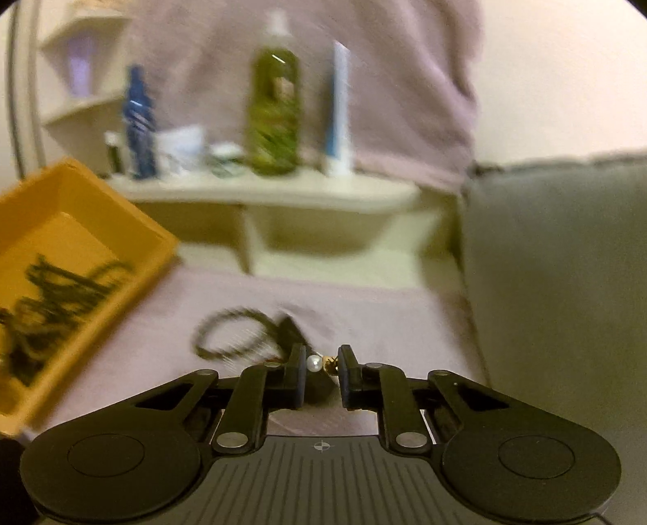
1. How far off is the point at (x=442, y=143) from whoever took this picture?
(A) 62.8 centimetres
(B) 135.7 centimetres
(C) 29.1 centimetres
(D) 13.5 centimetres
(C) 29.1 centimetres
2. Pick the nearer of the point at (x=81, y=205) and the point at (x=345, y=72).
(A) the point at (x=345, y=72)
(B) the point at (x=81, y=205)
(A) the point at (x=345, y=72)
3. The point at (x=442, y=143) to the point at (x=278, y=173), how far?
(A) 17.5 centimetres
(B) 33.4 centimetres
(A) 17.5 centimetres
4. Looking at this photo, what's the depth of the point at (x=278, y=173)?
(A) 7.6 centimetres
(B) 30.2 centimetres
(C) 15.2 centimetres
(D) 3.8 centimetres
(B) 30.2 centimetres
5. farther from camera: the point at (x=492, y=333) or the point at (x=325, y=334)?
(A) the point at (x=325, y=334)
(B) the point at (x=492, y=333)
(A) the point at (x=325, y=334)
